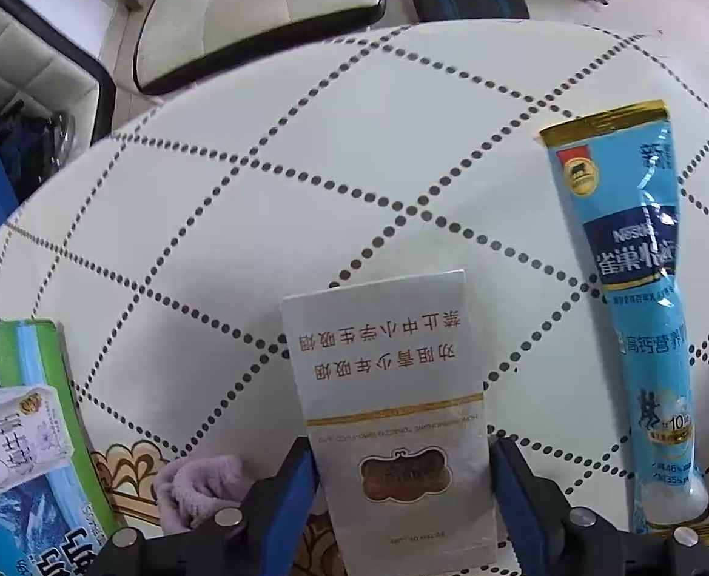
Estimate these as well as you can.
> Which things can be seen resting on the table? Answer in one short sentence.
A cigarette box, a blue Nestlé packet, a green and blue package and a crumpled purple cloth are on the table.
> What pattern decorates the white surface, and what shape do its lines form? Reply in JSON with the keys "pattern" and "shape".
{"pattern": "dotted lines", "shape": "diamonds"}
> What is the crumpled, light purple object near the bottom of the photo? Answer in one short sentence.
It is a bunched-up piece of soft cloth.
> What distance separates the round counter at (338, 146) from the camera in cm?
~11.4 centimetres
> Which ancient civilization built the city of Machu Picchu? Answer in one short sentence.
The Inca built Machu Picchu.
